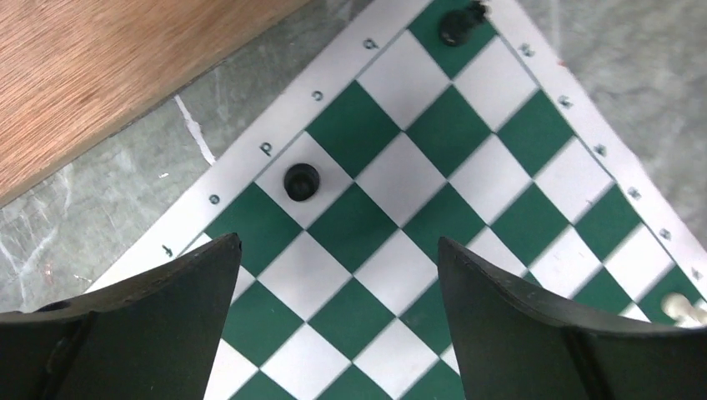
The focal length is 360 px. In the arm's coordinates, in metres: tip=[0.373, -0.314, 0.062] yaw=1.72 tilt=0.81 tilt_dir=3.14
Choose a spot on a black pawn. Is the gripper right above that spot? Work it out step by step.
Black pawn: pixel (300, 175)
Going straight down, the gripper lands at: (328, 227)
Gap right in the picture: about -0.015 m
Gap up in the picture: about 0.029 m
Picture right, in the arm's axes = (cos(yaw), sin(yaw)) = (cos(1.72), sin(1.72)) = (-0.149, 0.989)
Picture up, in the arm's axes = (-sin(yaw), cos(yaw)) = (-0.989, -0.149)
Move = gap right * picture right + gap up * picture up = -0.015 * (-0.149, 0.989) + 0.029 * (-0.989, -0.149) = (-0.026, -0.019) m
Target = tip + move = (0.373, -0.314) + (-0.026, -0.019) = (0.347, -0.333) m
Length of the move = sqrt((-0.026)^2 + (-0.019)^2) = 0.032 m
Lined up (within 0.02 m)? 0.032 >= 0.02, so no
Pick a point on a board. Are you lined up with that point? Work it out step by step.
Board: pixel (463, 147)
Going straight down, the gripper lands at: (328, 227)
Gap right in the picture: about 0.073 m
Gap up in the picture: about 0.044 m
Picture right, in the arm's axes = (cos(yaw), sin(yaw)) = (cos(1.72), sin(1.72)) = (-0.149, 0.989)
Picture up, in the arm's axes = (-sin(yaw), cos(yaw)) = (-0.989, -0.149)
Move = gap right * picture right + gap up * picture up = 0.073 * (-0.149, 0.989) + 0.044 * (-0.989, -0.149) = (-0.054, 0.066) m
Target = tip + move = (0.373, -0.314) + (-0.054, 0.066) = (0.319, -0.248) m
Length of the move = sqrt((-0.054)^2 + 0.066^2) = 0.085 m
Lined up (within 0.02 m)? 0.085 >= 0.02, so no
